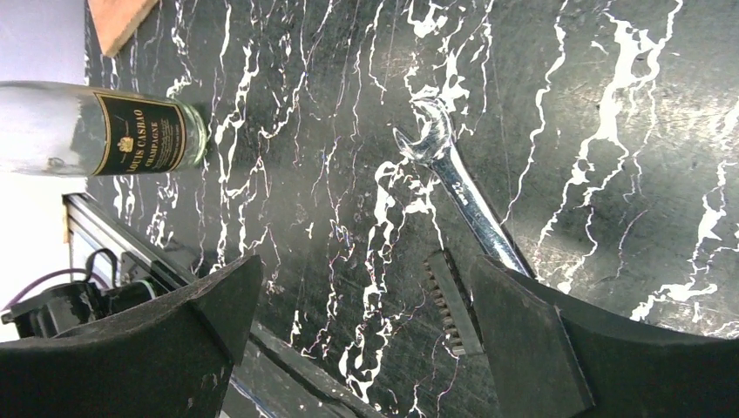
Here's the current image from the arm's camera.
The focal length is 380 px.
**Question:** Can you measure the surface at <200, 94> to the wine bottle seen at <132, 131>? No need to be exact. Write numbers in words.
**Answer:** four inches

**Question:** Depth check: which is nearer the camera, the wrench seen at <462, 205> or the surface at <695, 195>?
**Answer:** the surface at <695, 195>

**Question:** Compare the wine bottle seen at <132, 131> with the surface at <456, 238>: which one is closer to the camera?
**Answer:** the surface at <456, 238>

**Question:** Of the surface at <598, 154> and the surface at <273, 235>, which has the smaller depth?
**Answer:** the surface at <598, 154>

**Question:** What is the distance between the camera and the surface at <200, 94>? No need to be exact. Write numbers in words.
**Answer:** seventeen inches

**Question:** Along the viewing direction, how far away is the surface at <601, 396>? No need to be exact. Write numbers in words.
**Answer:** three inches

